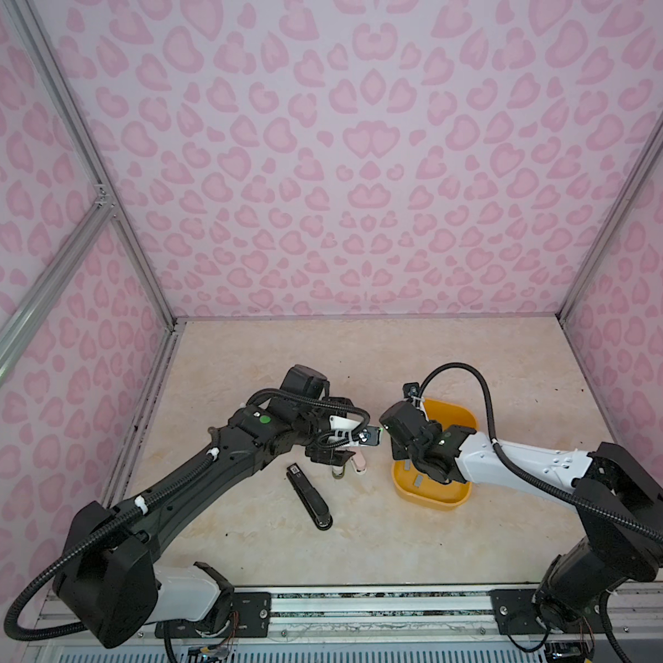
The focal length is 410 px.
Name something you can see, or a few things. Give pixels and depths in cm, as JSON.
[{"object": "black stapler", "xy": [315, 504], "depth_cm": 84.8}]
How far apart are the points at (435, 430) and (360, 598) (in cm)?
36.4
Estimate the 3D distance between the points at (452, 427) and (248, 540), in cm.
48.2
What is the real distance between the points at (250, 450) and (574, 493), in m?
0.388
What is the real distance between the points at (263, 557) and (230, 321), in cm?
67.8
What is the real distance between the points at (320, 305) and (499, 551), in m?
0.783
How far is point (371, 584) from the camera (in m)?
0.781
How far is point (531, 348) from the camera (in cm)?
115.8
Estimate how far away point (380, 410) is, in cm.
103.4
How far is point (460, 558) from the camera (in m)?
0.815
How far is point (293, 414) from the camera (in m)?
0.620
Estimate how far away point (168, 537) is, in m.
0.456
